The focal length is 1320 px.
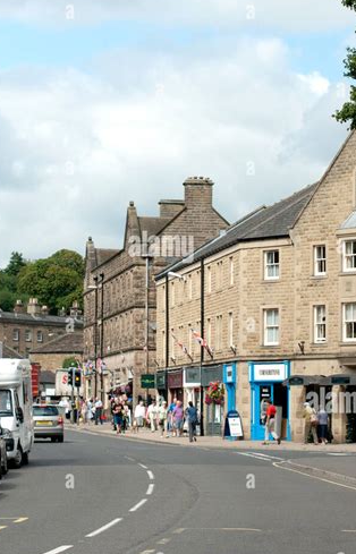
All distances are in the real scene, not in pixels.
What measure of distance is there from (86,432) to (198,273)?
11.1 m

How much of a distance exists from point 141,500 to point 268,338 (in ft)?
128

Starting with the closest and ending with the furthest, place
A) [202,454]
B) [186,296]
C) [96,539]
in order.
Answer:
[96,539]
[202,454]
[186,296]

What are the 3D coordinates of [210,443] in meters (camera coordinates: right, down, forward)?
(1.34, 6.93, 54.78)

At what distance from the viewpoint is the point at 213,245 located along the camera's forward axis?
76656 mm

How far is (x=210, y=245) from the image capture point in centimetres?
7997

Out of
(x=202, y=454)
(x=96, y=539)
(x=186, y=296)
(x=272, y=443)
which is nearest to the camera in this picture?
(x=96, y=539)

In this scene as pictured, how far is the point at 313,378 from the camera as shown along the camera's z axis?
5768 centimetres

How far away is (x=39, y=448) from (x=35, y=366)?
1444 centimetres

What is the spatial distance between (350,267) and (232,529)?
40.1m

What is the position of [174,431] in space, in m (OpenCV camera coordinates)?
(-0.20, 7.81, 66.64)

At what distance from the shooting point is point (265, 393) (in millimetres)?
61972

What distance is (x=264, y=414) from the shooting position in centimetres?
6178

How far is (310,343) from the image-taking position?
5918 cm

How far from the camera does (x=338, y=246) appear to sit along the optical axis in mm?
57782

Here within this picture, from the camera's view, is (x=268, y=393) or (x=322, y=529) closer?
(x=322, y=529)

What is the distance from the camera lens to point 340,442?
5660 cm

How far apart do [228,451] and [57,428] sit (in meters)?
10.5

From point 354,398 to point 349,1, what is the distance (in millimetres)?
31223

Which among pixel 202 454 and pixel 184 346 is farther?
pixel 184 346

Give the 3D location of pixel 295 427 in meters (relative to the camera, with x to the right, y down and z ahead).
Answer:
(5.25, 6.74, 58.93)

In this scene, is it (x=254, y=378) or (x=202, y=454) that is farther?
(x=254, y=378)

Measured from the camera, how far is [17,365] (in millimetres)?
33484
